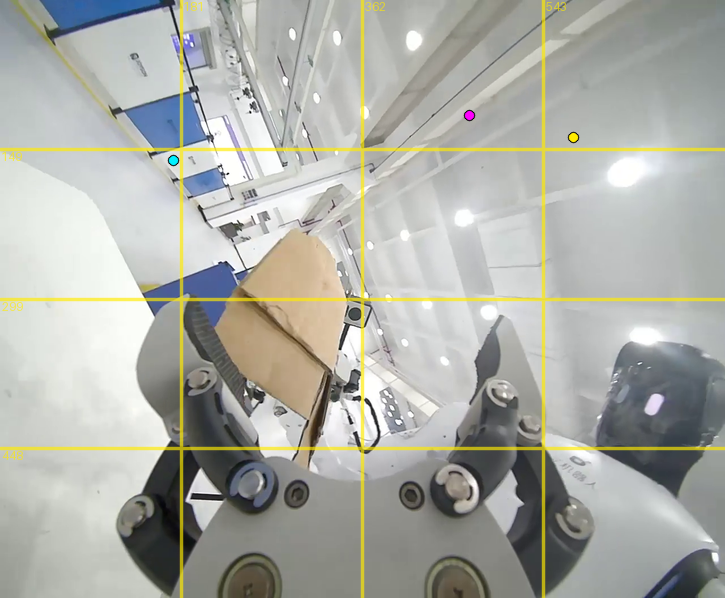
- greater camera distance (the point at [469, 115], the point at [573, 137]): The point at [469, 115].
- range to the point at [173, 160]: 4.34 m.
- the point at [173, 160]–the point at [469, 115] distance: 5.33 m.
